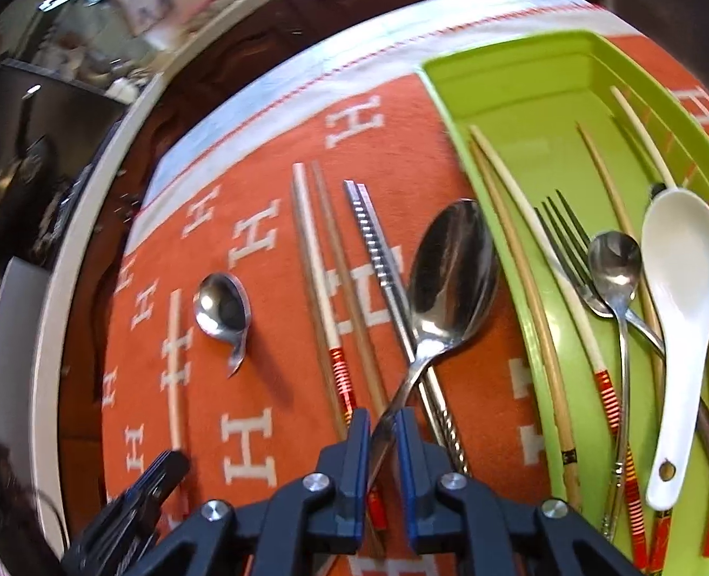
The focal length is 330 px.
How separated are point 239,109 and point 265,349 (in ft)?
1.144

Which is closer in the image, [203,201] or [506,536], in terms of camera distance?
[506,536]

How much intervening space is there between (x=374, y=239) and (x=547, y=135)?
118mm

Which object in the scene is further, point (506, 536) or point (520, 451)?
point (520, 451)

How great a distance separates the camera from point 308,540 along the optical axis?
0.057m

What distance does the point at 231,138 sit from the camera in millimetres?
338

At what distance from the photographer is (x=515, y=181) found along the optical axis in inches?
5.82

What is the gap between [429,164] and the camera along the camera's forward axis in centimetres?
18.3

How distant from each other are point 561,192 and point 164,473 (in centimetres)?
27.6

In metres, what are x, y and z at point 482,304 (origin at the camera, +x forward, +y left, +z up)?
(0.122, -0.049, -0.006)

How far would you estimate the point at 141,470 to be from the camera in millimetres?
224

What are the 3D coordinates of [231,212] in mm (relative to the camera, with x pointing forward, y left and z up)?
(267, 106, 67)

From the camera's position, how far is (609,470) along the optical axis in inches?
3.27

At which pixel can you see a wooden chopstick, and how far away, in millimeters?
[318,282], 182 millimeters

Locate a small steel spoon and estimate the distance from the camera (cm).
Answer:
[615, 263], 10.2 cm

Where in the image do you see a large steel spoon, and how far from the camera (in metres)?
[453, 261], 0.125 metres

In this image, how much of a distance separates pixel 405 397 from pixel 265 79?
0.457 m

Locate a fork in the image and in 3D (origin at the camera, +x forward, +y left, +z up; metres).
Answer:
(564, 228), at (0.127, -0.094, 0.030)

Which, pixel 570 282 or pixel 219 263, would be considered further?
pixel 219 263

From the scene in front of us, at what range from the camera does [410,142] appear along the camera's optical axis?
0.647ft

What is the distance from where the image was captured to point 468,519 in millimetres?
54

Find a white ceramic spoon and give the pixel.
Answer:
(683,282)
